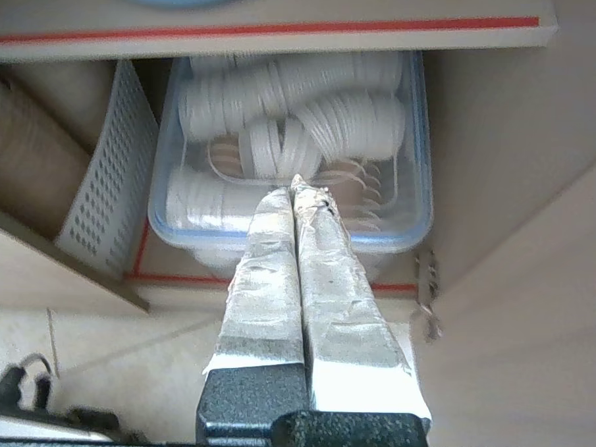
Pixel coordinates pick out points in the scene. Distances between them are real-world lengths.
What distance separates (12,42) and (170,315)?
50.6cm

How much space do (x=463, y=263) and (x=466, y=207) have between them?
5.5cm

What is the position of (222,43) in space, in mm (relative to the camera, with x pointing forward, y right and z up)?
(280, -51, 121)

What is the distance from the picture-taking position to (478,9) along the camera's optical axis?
0.896ft

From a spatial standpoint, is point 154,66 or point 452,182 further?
point 154,66

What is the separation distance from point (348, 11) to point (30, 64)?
39.6cm

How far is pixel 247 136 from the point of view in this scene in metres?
0.49

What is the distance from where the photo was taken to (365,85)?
0.51 m

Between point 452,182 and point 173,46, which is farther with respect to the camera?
point 452,182

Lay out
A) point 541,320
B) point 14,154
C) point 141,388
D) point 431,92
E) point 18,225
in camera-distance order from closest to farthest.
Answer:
point 541,320, point 18,225, point 14,154, point 431,92, point 141,388

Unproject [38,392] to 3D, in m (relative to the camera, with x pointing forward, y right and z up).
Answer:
(0.635, -0.413, -0.270)

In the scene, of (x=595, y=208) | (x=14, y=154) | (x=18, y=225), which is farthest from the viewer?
(x=14, y=154)

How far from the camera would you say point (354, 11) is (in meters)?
0.28

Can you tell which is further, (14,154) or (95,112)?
(95,112)

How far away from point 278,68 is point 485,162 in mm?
277

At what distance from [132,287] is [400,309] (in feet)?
1.27

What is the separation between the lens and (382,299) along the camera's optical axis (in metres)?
0.60

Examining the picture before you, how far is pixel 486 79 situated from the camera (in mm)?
366

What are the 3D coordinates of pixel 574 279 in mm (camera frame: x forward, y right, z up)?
(248, 152, -31)

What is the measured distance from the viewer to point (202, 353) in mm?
683

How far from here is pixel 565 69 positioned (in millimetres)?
256

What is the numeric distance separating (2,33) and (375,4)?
0.878ft

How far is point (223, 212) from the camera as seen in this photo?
44.5 centimetres
